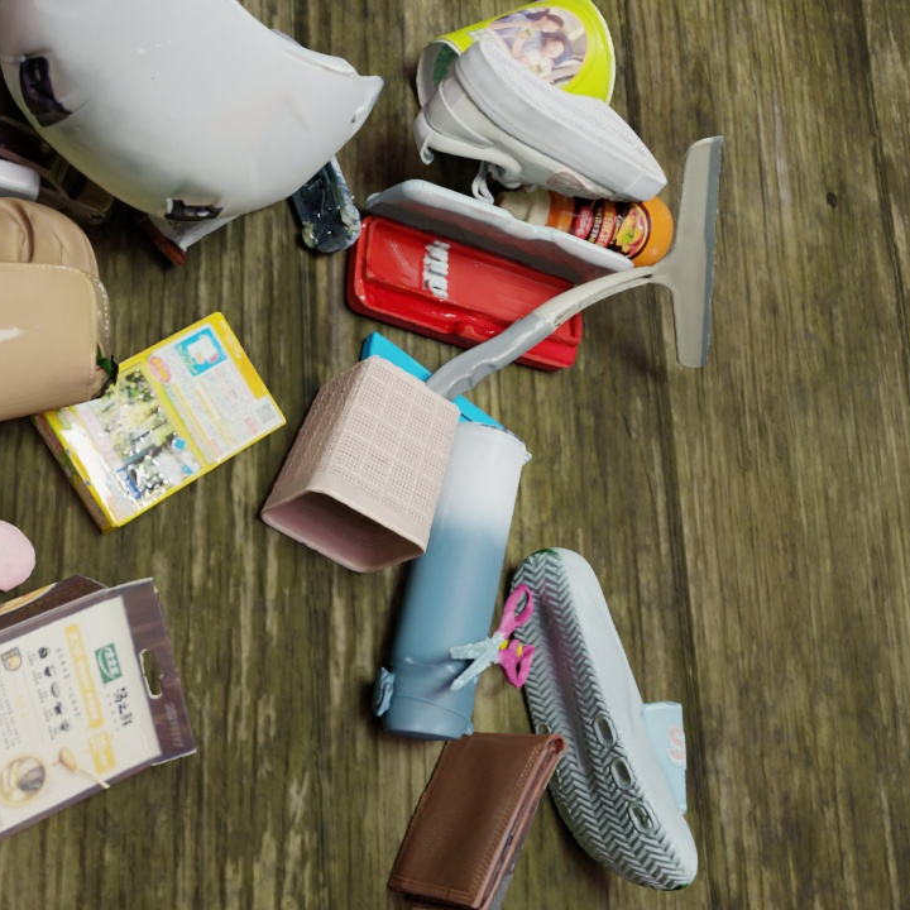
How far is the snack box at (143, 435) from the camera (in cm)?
73.6
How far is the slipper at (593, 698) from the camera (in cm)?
81.9
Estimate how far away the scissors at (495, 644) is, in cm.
76.5
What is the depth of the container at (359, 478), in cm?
77.1
